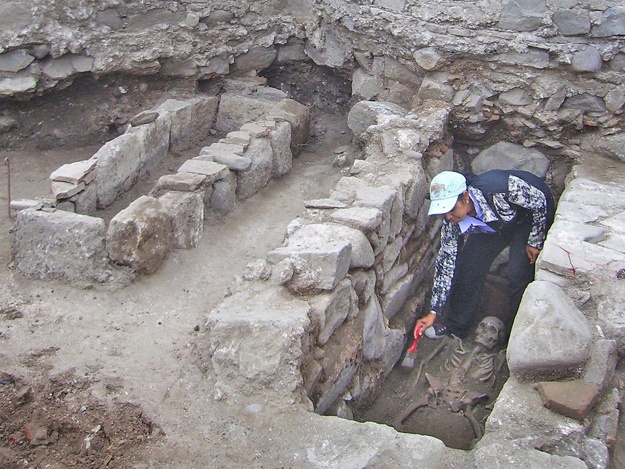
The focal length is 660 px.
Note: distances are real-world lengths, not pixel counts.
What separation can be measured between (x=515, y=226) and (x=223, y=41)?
3590mm

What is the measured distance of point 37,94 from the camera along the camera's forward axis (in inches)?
236

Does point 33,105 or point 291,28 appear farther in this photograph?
point 291,28

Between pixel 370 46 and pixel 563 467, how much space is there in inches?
183

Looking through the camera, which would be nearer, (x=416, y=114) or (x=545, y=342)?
(x=545, y=342)

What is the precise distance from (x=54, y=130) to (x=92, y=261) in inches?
94.5

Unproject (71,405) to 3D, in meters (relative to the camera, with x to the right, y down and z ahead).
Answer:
(-1.23, 0.88, 3.41)

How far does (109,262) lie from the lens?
14.3 feet

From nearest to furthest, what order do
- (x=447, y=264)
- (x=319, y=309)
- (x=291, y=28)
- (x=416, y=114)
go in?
(x=319, y=309), (x=447, y=264), (x=416, y=114), (x=291, y=28)

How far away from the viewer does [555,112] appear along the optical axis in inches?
225

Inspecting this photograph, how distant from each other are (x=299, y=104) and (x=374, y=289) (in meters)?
2.68

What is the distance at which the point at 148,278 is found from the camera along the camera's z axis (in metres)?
4.47

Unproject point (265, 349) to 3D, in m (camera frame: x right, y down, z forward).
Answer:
(-0.24, 0.60, 3.47)

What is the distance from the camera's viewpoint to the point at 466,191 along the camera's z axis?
4695 millimetres

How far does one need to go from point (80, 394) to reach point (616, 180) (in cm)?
415

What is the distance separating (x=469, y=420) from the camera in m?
4.37

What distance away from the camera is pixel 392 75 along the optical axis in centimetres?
648

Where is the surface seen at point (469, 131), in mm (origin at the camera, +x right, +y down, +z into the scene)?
(1439, -945, 6097)

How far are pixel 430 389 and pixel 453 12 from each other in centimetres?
324

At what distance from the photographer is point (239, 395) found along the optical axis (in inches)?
135

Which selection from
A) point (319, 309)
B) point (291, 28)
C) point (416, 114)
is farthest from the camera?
point (291, 28)

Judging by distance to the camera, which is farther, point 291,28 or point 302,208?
point 291,28

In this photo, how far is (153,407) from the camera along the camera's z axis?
3.42 meters
